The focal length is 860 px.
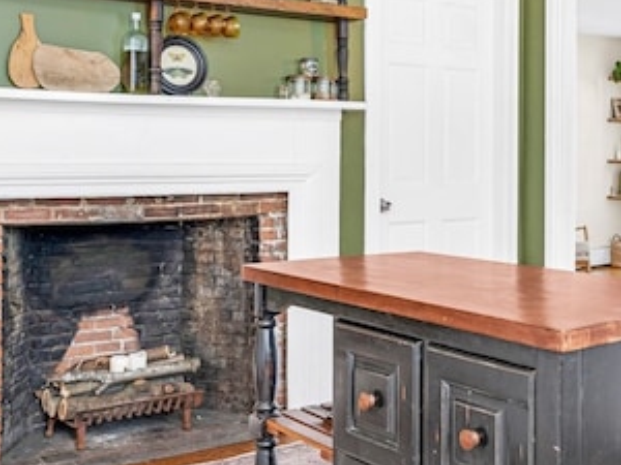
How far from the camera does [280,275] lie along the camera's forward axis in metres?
2.20

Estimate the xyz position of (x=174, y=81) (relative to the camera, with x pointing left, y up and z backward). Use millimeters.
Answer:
(566, 640, -3688)

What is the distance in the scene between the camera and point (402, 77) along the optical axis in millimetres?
4431

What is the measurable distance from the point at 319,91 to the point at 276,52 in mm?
272

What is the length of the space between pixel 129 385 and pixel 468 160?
214 centimetres

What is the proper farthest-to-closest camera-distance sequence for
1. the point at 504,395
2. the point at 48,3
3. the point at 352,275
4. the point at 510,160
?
the point at 510,160
the point at 48,3
the point at 352,275
the point at 504,395

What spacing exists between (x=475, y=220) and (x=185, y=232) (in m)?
1.66

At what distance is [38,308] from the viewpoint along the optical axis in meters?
3.75

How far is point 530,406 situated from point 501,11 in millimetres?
3653

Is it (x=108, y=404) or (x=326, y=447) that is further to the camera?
(x=108, y=404)

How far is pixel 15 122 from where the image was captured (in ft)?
10.9

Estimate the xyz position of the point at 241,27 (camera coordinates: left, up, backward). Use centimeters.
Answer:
(31, 92, -387)

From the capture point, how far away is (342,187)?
4.21 metres

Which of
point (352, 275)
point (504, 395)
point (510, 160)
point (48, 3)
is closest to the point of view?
point (504, 395)

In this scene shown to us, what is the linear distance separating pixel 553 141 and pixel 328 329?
170 cm

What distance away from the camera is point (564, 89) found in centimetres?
466

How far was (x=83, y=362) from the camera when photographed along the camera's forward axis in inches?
152

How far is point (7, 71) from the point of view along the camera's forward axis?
11.2 ft

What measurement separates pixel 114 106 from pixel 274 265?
1459mm

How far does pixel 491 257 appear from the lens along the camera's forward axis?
4.81 m

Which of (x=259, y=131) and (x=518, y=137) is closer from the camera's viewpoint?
(x=259, y=131)

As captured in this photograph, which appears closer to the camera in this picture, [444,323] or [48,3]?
[444,323]

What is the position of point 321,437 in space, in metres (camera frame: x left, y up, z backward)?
(-0.03, -0.50, -2.18)
